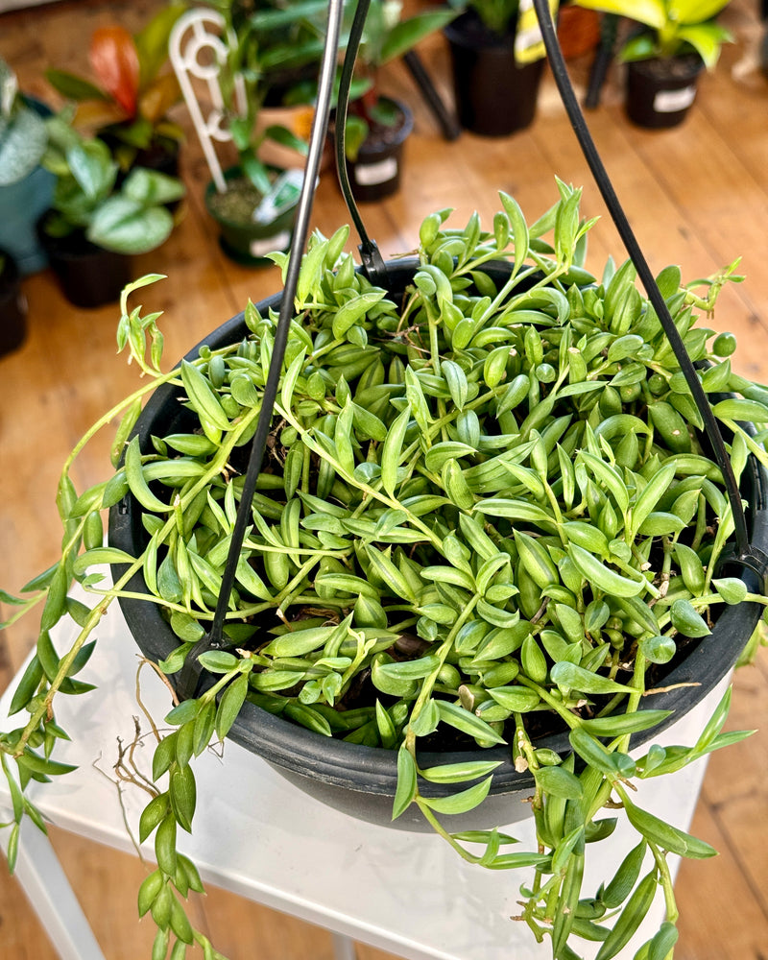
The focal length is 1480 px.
Determine the physical width of the background houseplant seen at (100, 214). (Unit: cm) Format: JSON
Answer:
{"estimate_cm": 18}
How about the orange-red leaf seen at (116, 64), does it exceed 2 centimeters across? Format: JSON
Answer:
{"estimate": true}
the depth at the background houseplant seen at (100, 214) (cm)? Format: JSON
Answer:
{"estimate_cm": 137}
camera to the green plastic pot seen at (252, 232) distance pls
(Unit: cm) Format: JSON
Answer:
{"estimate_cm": 143}
